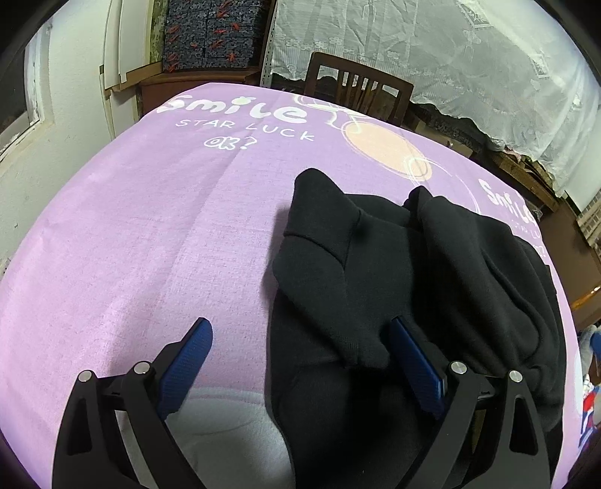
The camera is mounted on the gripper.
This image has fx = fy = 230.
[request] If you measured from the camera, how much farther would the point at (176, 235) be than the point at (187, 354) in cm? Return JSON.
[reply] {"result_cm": 5.8}
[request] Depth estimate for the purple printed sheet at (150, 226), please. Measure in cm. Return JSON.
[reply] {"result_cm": 14.1}
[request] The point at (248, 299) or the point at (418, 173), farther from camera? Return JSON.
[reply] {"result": "point at (418, 173)"}
